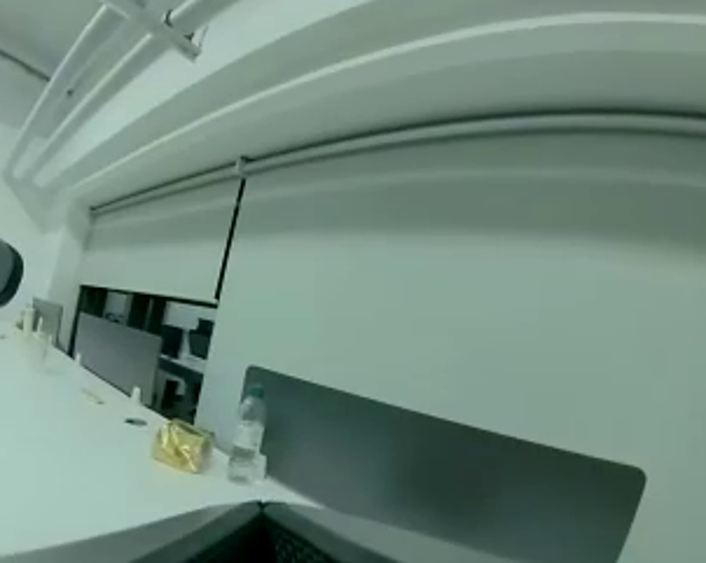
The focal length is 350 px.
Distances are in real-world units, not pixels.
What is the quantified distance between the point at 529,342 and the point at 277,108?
3.402 feet

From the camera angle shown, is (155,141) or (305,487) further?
(155,141)

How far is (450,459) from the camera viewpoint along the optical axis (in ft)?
1.87

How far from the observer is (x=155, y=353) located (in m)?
1.03

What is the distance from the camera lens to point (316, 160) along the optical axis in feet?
4.25

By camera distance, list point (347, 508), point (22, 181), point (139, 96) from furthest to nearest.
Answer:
point (22, 181)
point (139, 96)
point (347, 508)

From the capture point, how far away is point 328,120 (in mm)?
1154

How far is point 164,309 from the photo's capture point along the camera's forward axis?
1997mm

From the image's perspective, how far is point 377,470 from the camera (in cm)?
62.2

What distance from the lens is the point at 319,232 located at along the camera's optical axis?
1203 millimetres

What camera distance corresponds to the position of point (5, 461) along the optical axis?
395 millimetres

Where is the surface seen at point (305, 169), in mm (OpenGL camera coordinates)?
(-170, 425, -1315)

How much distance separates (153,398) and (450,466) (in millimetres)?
957

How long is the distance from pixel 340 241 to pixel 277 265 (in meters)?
0.27

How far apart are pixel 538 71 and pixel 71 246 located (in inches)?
117.73

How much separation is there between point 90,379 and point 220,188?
1.04m

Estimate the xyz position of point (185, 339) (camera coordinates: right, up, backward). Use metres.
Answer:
(-1.208, -0.409, -2.339)

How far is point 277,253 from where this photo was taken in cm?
127.5

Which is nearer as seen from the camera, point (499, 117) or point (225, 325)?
point (499, 117)

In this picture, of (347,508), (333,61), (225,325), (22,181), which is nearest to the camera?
(347,508)

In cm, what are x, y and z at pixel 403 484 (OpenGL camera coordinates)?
(10.6, -36.8, -59.2)

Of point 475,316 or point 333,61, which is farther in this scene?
point 333,61

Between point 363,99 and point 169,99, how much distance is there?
94.5 cm
